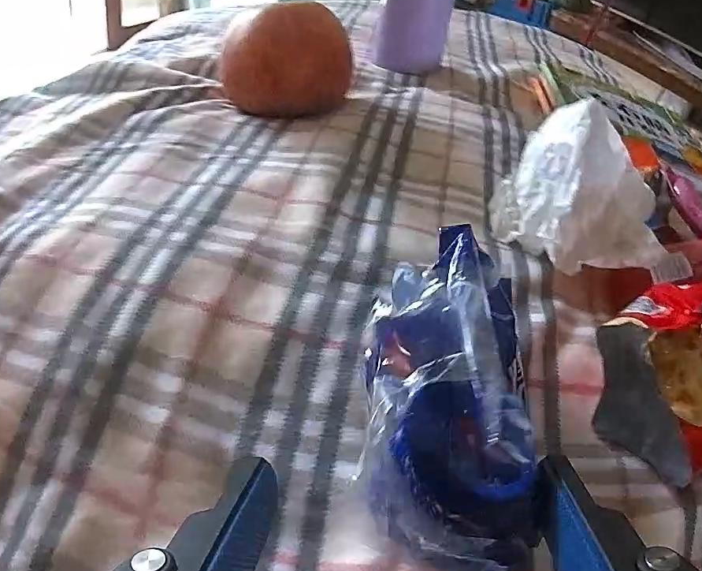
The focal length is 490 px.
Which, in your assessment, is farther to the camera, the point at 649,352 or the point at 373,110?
the point at 373,110

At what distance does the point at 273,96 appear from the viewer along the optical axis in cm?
32.5

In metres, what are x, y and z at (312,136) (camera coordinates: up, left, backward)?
(0.102, 0.028, -0.325)

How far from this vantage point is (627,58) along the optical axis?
3.608 ft

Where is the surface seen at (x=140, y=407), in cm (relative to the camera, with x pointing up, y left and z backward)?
(-4.1, 7.6, -16.0)

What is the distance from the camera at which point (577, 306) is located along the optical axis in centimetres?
22.6

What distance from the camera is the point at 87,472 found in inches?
5.48

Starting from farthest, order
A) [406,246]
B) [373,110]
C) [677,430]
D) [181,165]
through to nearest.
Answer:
[373,110] → [181,165] → [406,246] → [677,430]

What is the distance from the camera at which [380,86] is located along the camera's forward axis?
0.40m

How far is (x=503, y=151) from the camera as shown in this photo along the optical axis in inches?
13.42

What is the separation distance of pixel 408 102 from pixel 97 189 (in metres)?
0.25

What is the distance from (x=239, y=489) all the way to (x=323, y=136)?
0.27 metres

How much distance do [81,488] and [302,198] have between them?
0.19 m

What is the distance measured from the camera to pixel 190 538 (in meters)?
0.08

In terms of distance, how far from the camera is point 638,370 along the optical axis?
15.5 centimetres

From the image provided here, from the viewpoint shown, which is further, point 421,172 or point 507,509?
point 421,172

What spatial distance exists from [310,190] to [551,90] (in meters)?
0.27

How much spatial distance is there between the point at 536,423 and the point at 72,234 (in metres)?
0.23

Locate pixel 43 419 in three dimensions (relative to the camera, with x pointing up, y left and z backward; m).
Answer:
(-0.044, 0.113, -0.148)

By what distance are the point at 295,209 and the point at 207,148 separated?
9.2cm

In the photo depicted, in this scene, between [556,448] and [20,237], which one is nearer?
[556,448]

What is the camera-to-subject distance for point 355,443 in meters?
0.16

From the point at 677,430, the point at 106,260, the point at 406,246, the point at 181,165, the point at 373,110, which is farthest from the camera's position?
the point at 373,110
